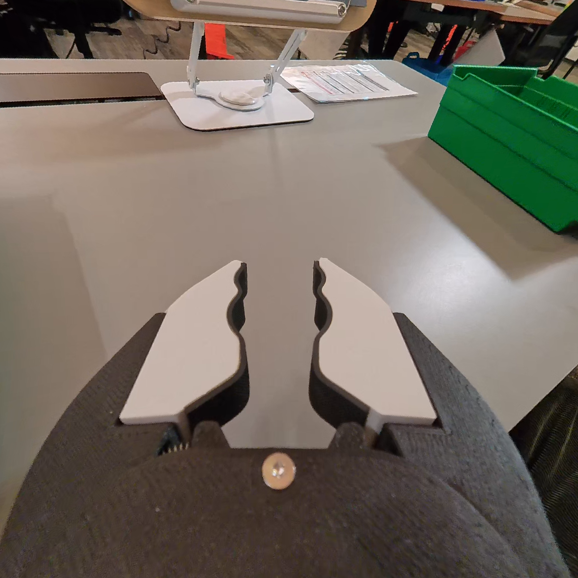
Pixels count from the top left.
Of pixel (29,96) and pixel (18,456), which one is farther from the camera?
pixel (29,96)

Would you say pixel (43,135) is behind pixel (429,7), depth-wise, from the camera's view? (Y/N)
N

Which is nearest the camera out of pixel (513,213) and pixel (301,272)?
pixel (301,272)

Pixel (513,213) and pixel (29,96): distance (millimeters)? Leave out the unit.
697

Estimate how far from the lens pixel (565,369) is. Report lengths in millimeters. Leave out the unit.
249

